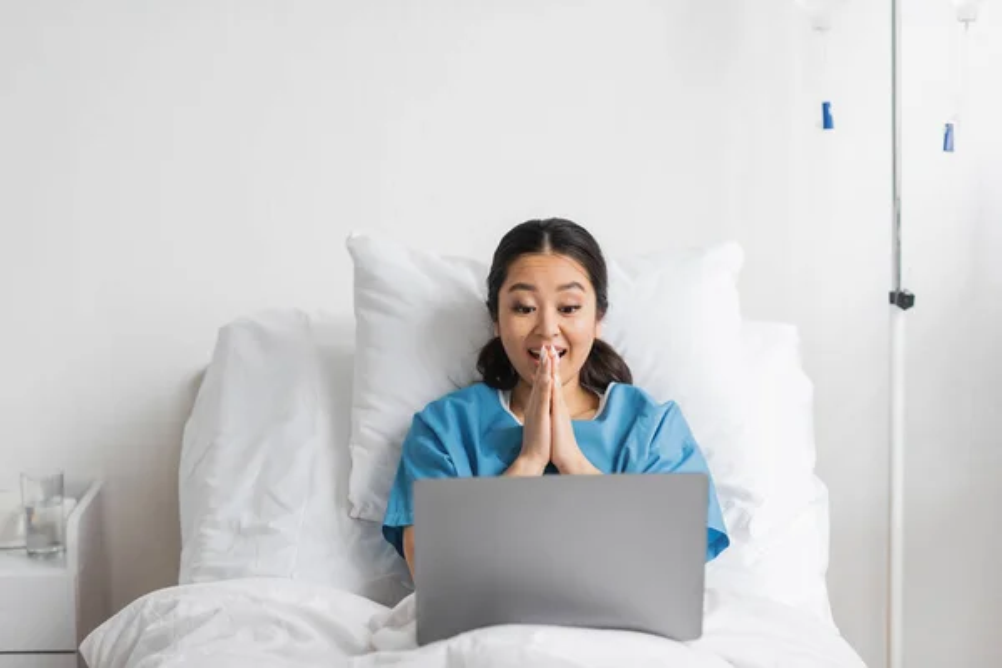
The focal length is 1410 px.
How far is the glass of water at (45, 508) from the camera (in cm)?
240.0
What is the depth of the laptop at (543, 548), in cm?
166.2
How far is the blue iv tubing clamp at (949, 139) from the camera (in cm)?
262.7
